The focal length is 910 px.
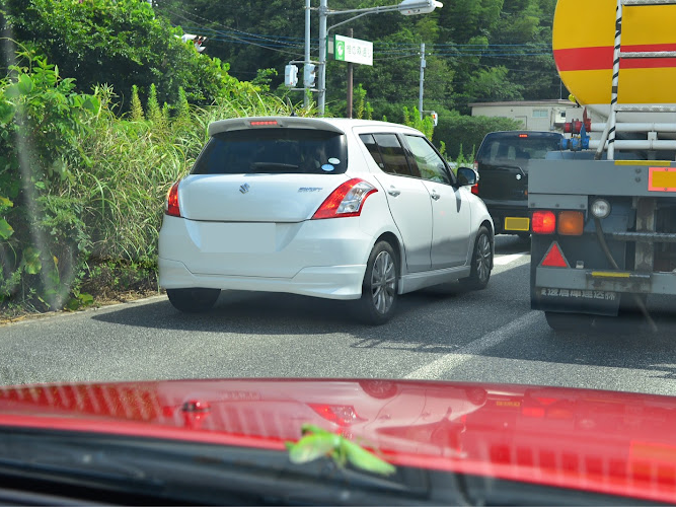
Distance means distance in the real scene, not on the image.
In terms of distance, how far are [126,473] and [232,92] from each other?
15505 millimetres

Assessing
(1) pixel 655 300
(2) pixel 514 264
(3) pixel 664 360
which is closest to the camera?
(3) pixel 664 360

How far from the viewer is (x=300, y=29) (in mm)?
66897

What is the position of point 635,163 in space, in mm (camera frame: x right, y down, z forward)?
(2028, -611, 6192)

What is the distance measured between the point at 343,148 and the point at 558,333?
7.47ft

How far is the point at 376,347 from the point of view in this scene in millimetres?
6650

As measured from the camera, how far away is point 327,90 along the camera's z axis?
62.8 meters

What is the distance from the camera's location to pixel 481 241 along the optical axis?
961 centimetres

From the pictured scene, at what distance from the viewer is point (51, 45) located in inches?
813

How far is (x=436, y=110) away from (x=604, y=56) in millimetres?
72477

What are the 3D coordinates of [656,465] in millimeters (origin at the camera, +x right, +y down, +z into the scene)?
(576, 384, 1645)

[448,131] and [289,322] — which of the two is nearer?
[289,322]

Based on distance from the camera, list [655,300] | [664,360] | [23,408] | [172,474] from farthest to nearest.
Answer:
[655,300] → [664,360] → [23,408] → [172,474]

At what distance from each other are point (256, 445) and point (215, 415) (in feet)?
1.24

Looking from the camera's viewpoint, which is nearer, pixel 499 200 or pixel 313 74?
pixel 499 200

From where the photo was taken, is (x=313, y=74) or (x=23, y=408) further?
(x=313, y=74)

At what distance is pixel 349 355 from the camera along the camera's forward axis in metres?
6.34

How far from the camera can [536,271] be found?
260 inches

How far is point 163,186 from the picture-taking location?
9.41 metres

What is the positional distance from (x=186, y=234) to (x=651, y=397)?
508cm

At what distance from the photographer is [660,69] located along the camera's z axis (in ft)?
23.0

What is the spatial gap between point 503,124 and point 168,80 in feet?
183

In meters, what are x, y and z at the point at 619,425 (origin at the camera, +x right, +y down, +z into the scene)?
(0.69, 0.42, 2.21)
